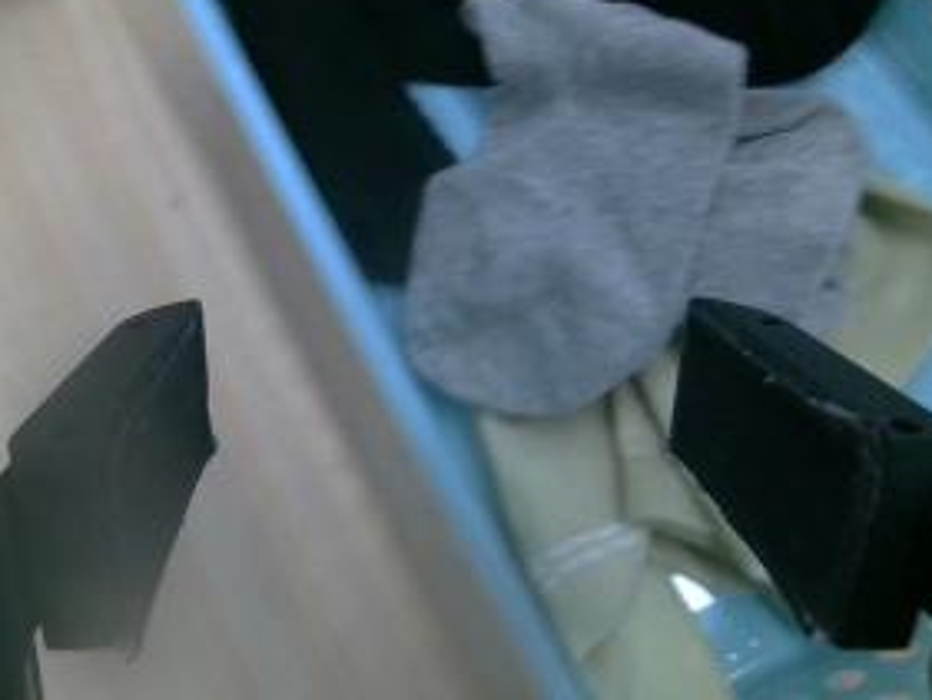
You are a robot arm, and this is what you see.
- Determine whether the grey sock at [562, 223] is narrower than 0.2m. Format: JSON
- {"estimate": true}
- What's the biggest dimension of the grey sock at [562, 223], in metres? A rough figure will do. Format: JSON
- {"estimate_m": 0.11}
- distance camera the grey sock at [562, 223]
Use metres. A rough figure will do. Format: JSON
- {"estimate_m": 0.20}
